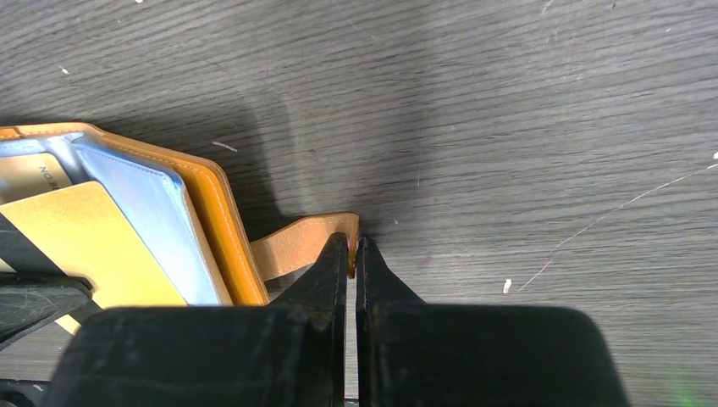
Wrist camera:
Teleop check — nudging the hand 3 cm forward, would it still be short of the gold card at pixel column 33, row 175?
[A] Yes
[B] No
[B] No
What side-to-side motion aligns the claw with the gold card at pixel column 33, row 175?
[A] 12.4 cm to the left
[B] 12.4 cm to the right
[A] 12.4 cm to the left
